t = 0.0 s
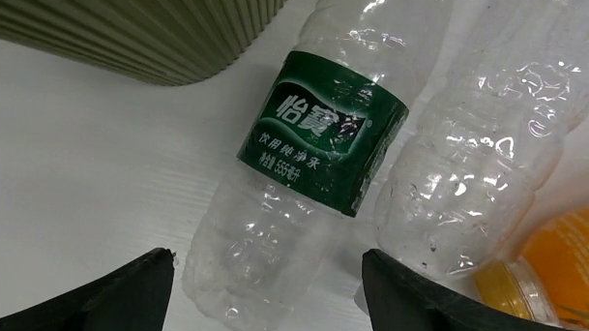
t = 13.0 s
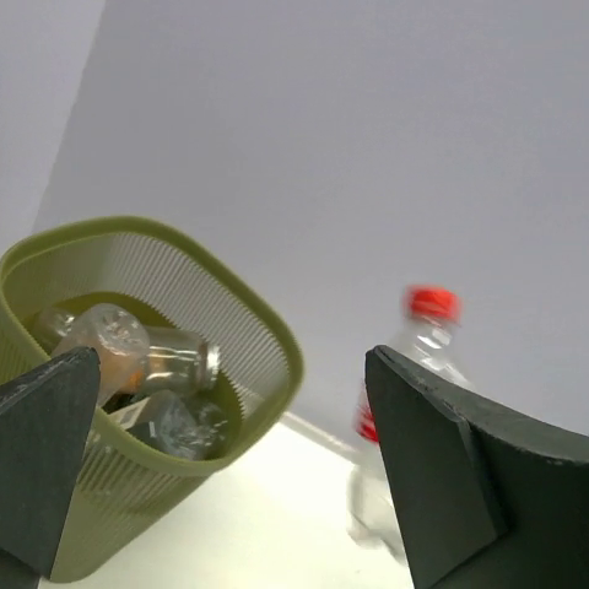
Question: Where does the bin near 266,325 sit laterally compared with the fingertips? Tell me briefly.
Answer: Just about 2.3 cm to the right.

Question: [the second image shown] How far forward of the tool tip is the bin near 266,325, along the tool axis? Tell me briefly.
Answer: 21.4 cm.

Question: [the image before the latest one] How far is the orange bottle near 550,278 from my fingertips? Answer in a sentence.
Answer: The fingertips are 13.8 cm from the orange bottle near 550,278.

